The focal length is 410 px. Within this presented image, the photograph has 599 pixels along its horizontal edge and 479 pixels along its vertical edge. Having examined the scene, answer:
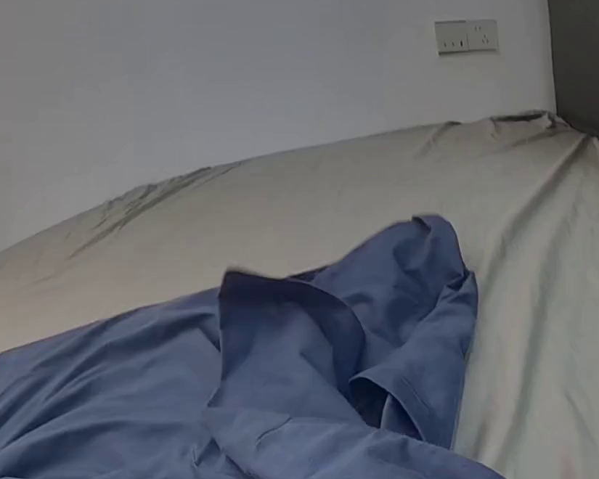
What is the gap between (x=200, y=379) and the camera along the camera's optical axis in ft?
1.005

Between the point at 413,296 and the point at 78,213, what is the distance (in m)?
1.304

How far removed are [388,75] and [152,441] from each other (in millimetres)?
1097

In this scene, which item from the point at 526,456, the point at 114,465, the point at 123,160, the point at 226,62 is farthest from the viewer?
the point at 123,160

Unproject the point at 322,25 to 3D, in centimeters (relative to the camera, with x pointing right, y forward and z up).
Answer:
(4.2, 106.6, 59.7)

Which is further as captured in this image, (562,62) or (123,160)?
(123,160)

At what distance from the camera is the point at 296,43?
109.0 cm

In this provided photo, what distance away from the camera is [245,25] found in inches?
42.37

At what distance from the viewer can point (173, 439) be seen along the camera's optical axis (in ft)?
0.831

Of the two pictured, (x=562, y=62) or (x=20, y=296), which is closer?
(x=20, y=296)

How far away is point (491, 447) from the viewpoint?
0.199m

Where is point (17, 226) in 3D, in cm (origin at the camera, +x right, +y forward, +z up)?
(-103.2, 132.7, 11.7)

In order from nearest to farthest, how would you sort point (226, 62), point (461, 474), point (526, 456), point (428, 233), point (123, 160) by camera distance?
point (461, 474), point (526, 456), point (428, 233), point (226, 62), point (123, 160)

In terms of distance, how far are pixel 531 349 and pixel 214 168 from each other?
3.502 feet

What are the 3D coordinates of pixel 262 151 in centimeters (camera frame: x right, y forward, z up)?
(-11.1, 121.4, 26.1)

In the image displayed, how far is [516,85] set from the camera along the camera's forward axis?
107.5cm

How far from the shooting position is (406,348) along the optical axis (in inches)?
10.49

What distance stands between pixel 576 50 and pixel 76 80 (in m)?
1.378

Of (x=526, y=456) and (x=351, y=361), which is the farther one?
(x=351, y=361)

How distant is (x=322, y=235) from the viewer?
1.801 feet

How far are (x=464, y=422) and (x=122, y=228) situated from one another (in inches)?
34.17

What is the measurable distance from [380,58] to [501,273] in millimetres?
910

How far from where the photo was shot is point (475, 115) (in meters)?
1.125
